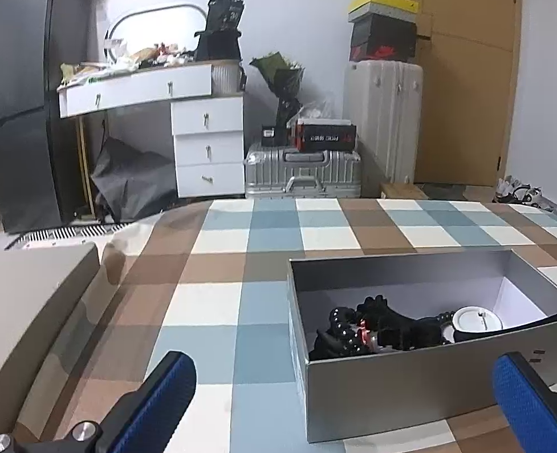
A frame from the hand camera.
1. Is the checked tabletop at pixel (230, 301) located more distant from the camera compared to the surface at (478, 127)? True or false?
False
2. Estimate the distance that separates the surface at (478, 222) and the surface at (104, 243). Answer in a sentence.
The 3D distance between the surface at (478, 222) and the surface at (104, 243) comes to 51.5 centimeters.
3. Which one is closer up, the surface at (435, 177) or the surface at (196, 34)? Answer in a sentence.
Checking the surface at (435, 177) against the surface at (196, 34), the one with less depth is the surface at (196, 34).
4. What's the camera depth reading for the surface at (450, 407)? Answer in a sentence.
From the viewpoint of this photo, the surface at (450, 407) is 16.7 centimeters away.
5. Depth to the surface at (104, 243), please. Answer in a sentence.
Along the camera's viewing axis, the surface at (104, 243) is 38.1 centimeters out.
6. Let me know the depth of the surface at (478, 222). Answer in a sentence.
In camera coordinates, the surface at (478, 222) has a depth of 46.7 centimeters.
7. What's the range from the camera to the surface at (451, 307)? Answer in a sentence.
As far as I can tell, the surface at (451, 307) is 25.6 centimeters from the camera.
